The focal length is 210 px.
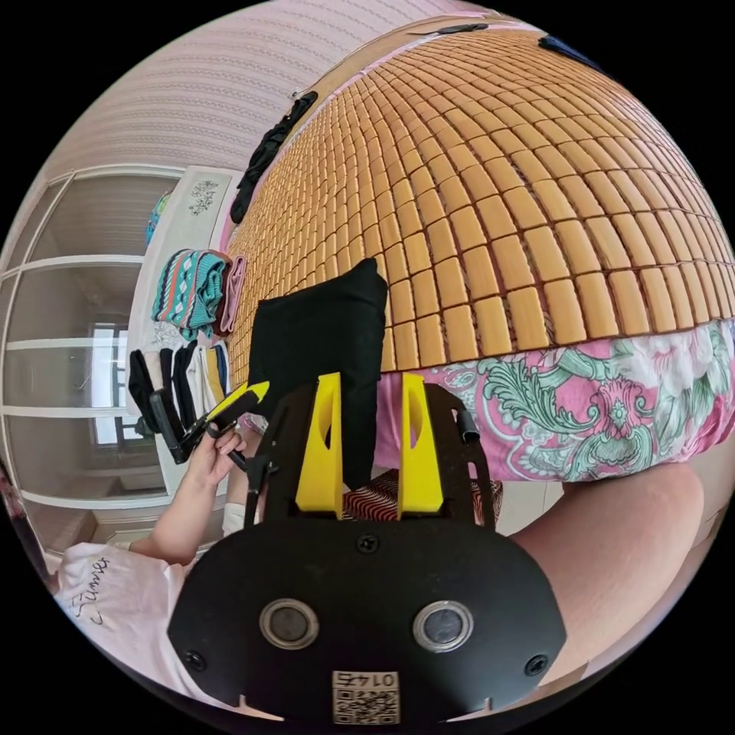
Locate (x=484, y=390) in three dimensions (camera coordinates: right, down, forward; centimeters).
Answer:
(8.9, 1.1, 14.5)

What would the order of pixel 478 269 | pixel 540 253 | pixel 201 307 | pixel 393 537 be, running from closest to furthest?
pixel 393 537
pixel 540 253
pixel 478 269
pixel 201 307

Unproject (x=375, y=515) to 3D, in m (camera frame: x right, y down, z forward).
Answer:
(0.026, 0.340, 0.455)

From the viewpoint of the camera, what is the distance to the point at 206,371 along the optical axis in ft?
2.262

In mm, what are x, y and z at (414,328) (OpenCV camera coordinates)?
(44, -40, 184)

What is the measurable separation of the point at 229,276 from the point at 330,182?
1.613 ft

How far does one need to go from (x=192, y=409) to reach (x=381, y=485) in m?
0.735

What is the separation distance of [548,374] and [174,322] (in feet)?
3.208

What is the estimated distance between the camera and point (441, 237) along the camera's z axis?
16.1 centimetres

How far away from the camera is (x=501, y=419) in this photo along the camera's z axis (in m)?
0.138

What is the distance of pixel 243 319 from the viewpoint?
0.577 meters

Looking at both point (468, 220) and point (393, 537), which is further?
point (468, 220)

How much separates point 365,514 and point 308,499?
1.635 feet

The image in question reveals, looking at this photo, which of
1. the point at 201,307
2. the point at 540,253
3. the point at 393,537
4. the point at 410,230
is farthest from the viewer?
the point at 201,307

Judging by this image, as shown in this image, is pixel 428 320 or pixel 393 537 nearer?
pixel 393 537

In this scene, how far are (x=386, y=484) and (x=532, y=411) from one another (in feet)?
1.774

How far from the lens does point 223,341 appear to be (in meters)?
0.784

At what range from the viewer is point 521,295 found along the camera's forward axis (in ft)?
0.391

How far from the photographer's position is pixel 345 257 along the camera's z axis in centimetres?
25.4

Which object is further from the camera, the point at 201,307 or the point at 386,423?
the point at 201,307

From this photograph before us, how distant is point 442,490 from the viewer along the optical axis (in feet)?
0.202

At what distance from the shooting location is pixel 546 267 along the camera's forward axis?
0.104 metres

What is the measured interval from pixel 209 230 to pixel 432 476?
193.1 cm
